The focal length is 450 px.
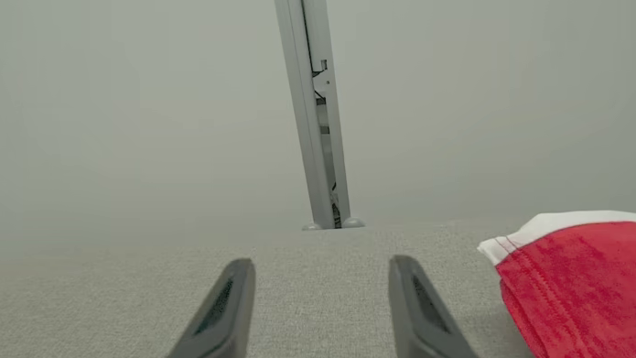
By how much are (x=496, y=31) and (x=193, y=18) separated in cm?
43.1

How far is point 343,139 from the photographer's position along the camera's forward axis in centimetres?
72.0

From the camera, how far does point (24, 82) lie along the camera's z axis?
2.310 ft

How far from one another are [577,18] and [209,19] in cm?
51.0

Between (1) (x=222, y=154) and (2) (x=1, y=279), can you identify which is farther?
(1) (x=222, y=154)

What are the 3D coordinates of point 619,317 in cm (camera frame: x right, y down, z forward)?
(14.2, 6.5, 20.8)

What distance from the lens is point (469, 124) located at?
682mm

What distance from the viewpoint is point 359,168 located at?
734 mm

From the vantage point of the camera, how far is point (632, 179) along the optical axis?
2.210ft

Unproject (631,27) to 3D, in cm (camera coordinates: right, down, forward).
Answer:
(41.8, -20.1, 59.8)

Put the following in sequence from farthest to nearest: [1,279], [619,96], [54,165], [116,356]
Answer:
1. [54,165]
2. [619,96]
3. [1,279]
4. [116,356]

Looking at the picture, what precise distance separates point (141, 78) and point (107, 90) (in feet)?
0.198

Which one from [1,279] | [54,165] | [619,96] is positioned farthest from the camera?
[54,165]

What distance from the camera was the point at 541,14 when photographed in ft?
2.004

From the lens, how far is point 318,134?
71.8 centimetres

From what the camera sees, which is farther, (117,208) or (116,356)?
(117,208)

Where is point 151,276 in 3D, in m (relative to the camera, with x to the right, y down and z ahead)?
(-0.154, 0.091, 0.411)

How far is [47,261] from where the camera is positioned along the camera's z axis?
0.499 meters

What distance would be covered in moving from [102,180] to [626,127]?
0.826 m

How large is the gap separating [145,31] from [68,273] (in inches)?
15.03

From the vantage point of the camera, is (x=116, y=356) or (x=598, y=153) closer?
(x=116, y=356)

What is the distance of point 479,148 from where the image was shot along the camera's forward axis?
2.274 ft

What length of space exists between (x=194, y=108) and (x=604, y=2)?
59.6 cm
